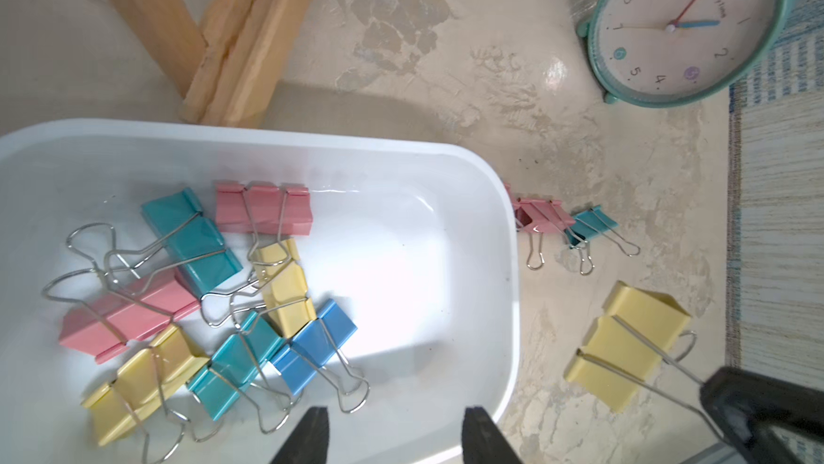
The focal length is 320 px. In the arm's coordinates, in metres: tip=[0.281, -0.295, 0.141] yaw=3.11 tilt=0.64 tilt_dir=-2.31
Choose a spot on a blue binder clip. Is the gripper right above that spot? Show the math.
Blue binder clip: pixel (302, 360)
Going straight down, the gripper lands at: (321, 332)
Gap right in the image ~ -0.012 m
Gap up in the image ~ -0.014 m
Image right, in the arm's axes = (cos(yaw), sin(yaw)) = (cos(3.11), sin(3.11)) = (-1.000, 0.032)
Image up, in the arm's axes = (-sin(yaw), cos(yaw)) = (-0.032, -1.000)
Move = gap right * image right + gap up * image up = -0.012 * (-1.000, 0.032) + (-0.014) * (-0.032, -1.000) = (0.012, 0.014) m
New position = tip + move = (0.281, -0.295) + (0.012, 0.014) = (0.293, -0.281) m
Length of the move = sqrt(0.012**2 + 0.014**2) = 0.018 m
Lined up (within 0.02 m)? 0.018 < 0.02, so yes
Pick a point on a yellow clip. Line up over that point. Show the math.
Yellow clip: pixel (180, 360)
Going straight down, the gripper lands at: (321, 332)
Gap right in the image ~ -0.072 m
Gap up in the image ~ -0.004 m
Image right, in the arm's axes = (cos(yaw), sin(yaw)) = (cos(3.11), sin(3.11)) = (-1.000, 0.032)
Image up, in the arm's axes = (-sin(yaw), cos(yaw)) = (-0.032, -1.000)
Move = gap right * image right + gap up * image up = -0.072 * (-1.000, 0.032) + (-0.004) * (-0.032, -1.000) = (0.072, 0.002) m
New position = tip + move = (0.281, -0.295) + (0.072, 0.002) = (0.353, -0.293) m
Length of the move = sqrt(0.072**2 + 0.002**2) = 0.072 m
Lined up before moving (within 0.02 m)? 0.072 >= 0.02, so no
